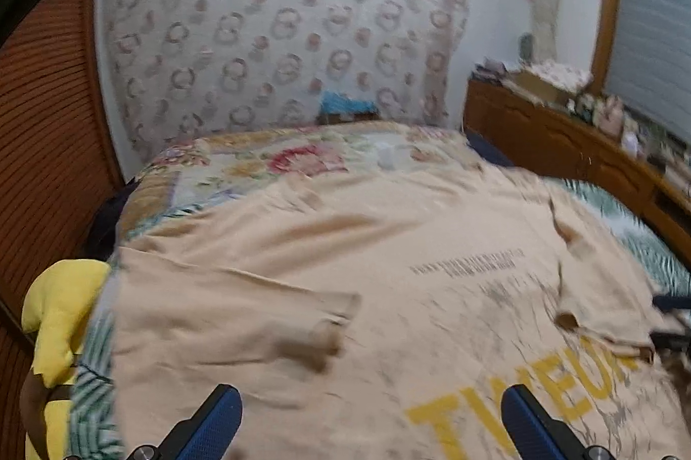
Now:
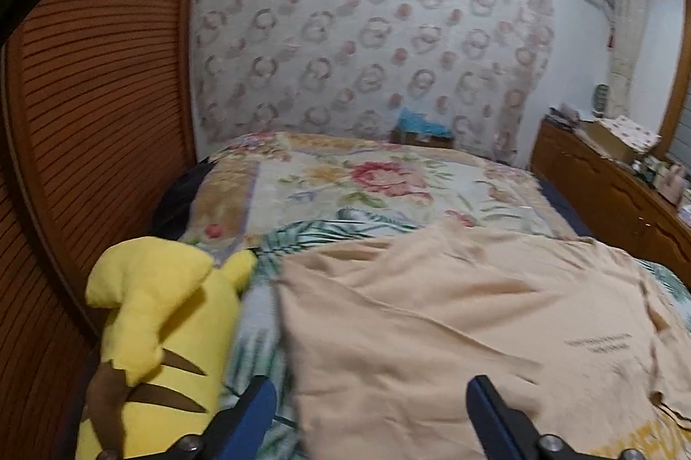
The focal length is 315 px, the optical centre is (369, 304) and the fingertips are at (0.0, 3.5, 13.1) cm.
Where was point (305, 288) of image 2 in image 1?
[134, 267]
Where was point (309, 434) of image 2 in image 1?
[114, 387]
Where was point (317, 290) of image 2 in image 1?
[142, 267]
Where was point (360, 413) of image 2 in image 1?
[150, 365]
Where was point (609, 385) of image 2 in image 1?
[474, 310]
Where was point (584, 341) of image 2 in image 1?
[441, 264]
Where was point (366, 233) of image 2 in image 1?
[204, 209]
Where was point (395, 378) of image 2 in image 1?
[188, 330]
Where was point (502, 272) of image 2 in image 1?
[337, 212]
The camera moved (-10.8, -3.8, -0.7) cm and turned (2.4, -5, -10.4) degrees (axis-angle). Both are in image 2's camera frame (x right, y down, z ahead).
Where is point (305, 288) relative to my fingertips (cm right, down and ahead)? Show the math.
Match in image 1: (134, 267)
Lens distortion: too large to triangulate
Depth: about 20.9 cm
Right of the camera = (x - centre x) * depth / focal length = (305 - 369) * 20.9 / 315 = -4.2 cm
Down from the camera = (y - centre y) * depth / focal length = (288 - 304) * 20.9 / 315 = -1.1 cm
Offset = (right, down, depth) - fingertips = (-4.2, -1.1, 20.9) - (0.0, 3.5, 13.1) = (-4.2, -4.6, 7.8) cm
Between the fingers? no
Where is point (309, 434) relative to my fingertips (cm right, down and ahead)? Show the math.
Match in image 1: (114, 387)
Lens distortion: too large to triangulate
Depth: about 14.7 cm
Right of the camera: about -3.1 cm
Down from the camera: about 6.6 cm
Offset = (right, down, depth) - fingertips = (-3.1, 6.6, 14.7) - (0.0, 3.5, 13.1) = (-3.1, 3.1, 1.6) cm
Between the fingers? no
